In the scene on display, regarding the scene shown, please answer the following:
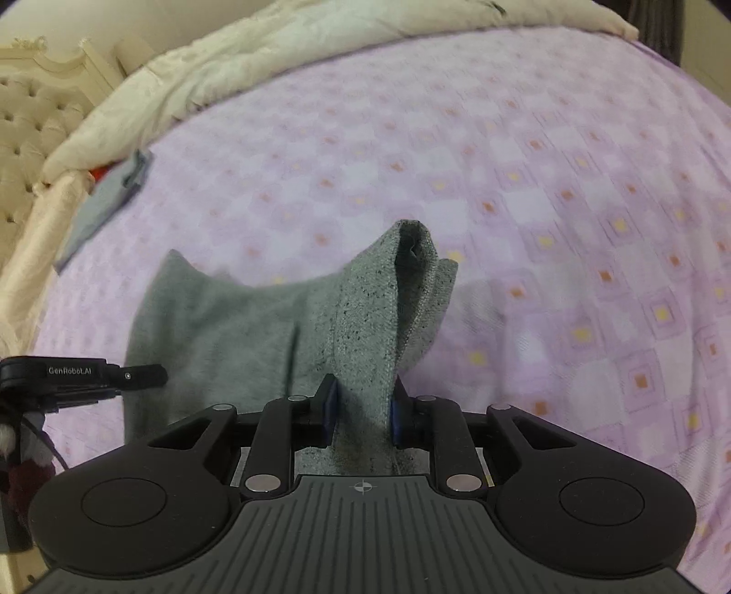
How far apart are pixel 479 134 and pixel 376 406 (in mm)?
300

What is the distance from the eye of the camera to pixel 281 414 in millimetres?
87

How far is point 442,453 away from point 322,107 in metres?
0.524

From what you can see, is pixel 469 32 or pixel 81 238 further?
pixel 81 238

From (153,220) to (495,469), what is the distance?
23.15 inches

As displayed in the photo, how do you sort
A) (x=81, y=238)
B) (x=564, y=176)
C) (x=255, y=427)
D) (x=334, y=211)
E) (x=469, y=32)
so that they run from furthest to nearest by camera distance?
(x=81, y=238)
(x=469, y=32)
(x=334, y=211)
(x=564, y=176)
(x=255, y=427)

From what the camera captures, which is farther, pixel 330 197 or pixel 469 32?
pixel 469 32

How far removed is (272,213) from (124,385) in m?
0.226

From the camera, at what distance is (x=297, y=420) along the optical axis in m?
0.092

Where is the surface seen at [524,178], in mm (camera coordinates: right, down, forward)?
(134, -112, 248)

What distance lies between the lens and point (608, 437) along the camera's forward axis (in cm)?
14.3

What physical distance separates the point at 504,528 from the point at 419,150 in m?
0.333

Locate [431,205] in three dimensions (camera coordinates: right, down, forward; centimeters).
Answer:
(5.4, -8.7, 26.7)

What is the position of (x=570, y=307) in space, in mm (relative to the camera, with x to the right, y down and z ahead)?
(126, -3, 183)

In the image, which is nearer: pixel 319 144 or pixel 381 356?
pixel 381 356

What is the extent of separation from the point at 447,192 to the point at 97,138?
3.662 feet

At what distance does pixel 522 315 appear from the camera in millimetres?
193

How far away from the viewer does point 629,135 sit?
23.2cm

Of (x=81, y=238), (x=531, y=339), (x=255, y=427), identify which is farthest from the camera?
(x=81, y=238)

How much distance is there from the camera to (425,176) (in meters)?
0.288

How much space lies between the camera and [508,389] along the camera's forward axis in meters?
0.174

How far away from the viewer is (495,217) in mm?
238

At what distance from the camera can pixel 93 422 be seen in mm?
300
